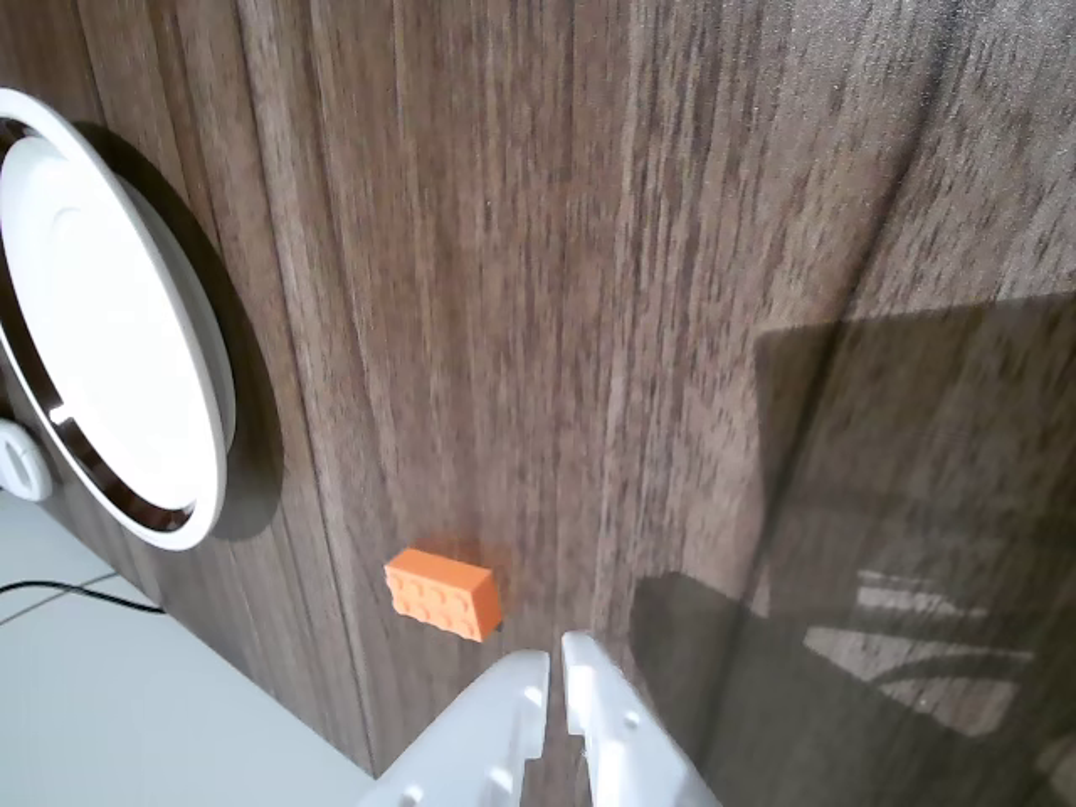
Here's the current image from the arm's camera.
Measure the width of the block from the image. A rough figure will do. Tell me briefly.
Best guess: 2 cm.
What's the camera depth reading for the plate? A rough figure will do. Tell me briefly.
Approximately 26 cm.
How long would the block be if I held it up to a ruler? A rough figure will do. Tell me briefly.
4 cm, roughly.
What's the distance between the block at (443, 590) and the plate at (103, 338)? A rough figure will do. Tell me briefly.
roughly 20 cm
